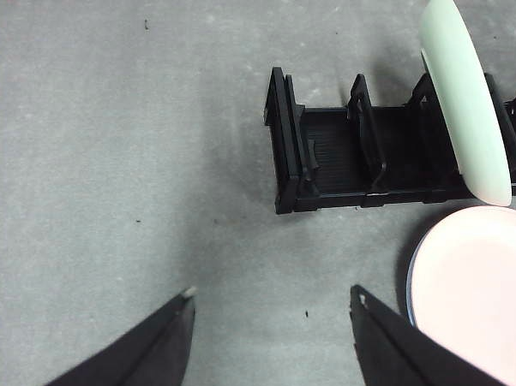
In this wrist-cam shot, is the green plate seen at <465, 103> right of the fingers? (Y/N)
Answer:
Y
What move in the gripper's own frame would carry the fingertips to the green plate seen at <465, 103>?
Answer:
13.9 cm right; 4.1 cm up; 19.1 cm forward
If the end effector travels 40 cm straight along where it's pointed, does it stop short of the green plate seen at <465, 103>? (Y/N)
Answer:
N
